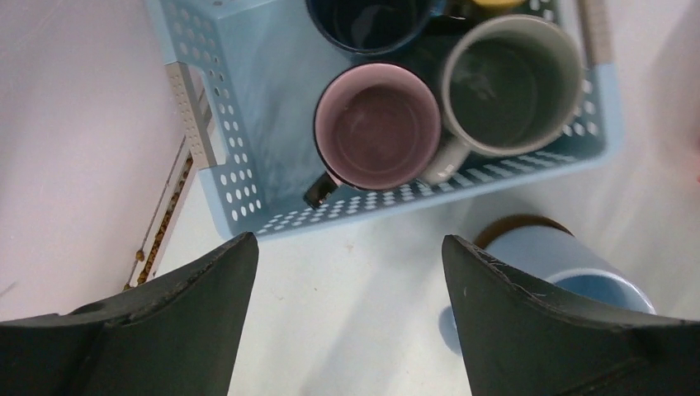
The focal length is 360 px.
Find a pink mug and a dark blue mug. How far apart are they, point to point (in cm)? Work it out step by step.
Pink mug: pixel (377, 128), depth ≈ 32.2 cm
Dark blue mug: pixel (371, 26), depth ≈ 31.2 cm
Difference across the image ≈ 8.8 cm
Depth difference = 32.2 - 31.2 = 1.0 cm
Straight-line distance = sqrt(difference across the image^2 + depth difference^2) = sqrt(8.8^2 + 1.0^2) = 8.9 cm
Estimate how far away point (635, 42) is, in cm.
29.9
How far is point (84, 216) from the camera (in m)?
0.315
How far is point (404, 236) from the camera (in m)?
0.344
